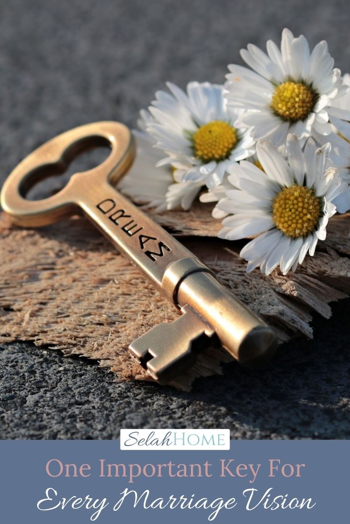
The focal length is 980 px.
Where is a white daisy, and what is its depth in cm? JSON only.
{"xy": [281, 204], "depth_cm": 15.1}
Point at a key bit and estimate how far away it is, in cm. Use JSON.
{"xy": [173, 345], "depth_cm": 14.2}
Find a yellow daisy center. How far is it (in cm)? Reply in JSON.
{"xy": [296, 210], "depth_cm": 14.9}
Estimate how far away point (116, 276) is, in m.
0.165
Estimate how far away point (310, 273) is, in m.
0.152
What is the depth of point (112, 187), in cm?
17.2
